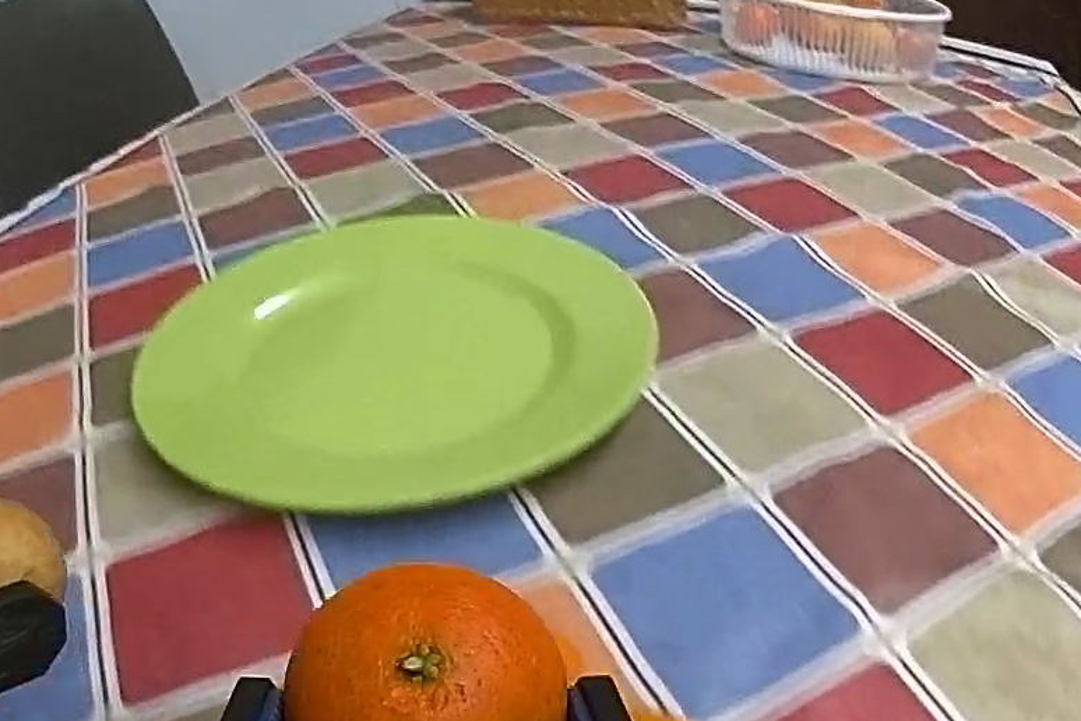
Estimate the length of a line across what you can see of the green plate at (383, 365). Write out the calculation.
True span ≈ 21.7 cm
Edge pixels: (131, 398), (656, 328)
Span in the image = sqrt((656 - 131)^2 + (398 - 328)^2) = 530 px
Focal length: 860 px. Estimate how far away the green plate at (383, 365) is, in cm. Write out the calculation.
Depth = focal length * true span / span in the image = 860 * 21.7 / 530 = 35.2 cm
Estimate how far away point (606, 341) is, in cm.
34.3
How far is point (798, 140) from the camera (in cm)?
56.2
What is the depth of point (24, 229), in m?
0.571
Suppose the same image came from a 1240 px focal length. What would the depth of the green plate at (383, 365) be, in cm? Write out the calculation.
Depth = focal length * true span / span in the image = 1240 * 21.7 / 530 = 50.8 cm
